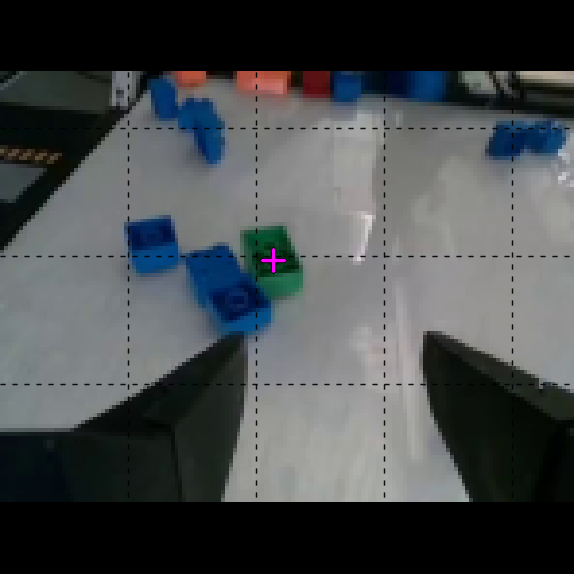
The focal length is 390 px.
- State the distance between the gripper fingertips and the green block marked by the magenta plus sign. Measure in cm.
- approx 15.7 cm
